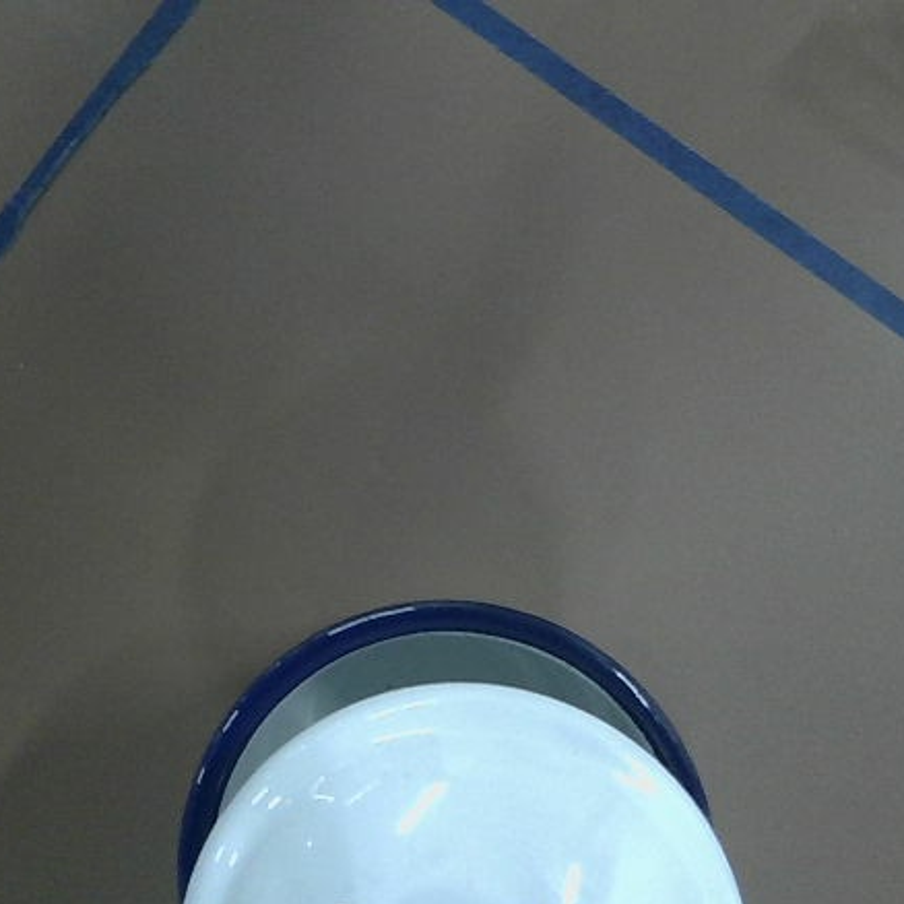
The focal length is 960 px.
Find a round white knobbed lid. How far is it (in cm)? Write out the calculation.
Pixel: (453, 836)
Edges: (209, 836), (715, 836)
Size in the image = 715 - 209 = 506 px
Real size ≈ 9.0 cm
Distance = focal length * real size / size in the image = 960 * 9.0 / 506 = 17.1 cm
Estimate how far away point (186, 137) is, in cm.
30.8
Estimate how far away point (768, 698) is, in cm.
29.8
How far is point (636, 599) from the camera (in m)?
0.300
